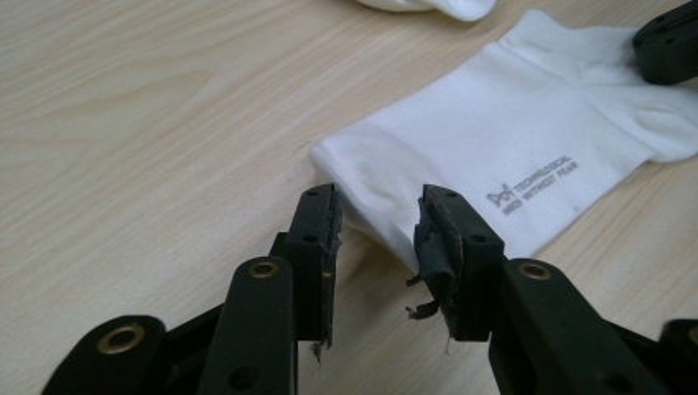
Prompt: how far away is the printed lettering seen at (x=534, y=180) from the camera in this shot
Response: 131 mm.

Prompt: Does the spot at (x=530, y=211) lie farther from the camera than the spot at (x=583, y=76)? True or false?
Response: False.

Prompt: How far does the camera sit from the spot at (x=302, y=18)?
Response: 180 mm.

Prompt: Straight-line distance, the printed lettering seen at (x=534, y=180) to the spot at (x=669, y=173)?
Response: 67 mm.

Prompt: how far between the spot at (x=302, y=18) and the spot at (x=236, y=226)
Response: 114 mm.

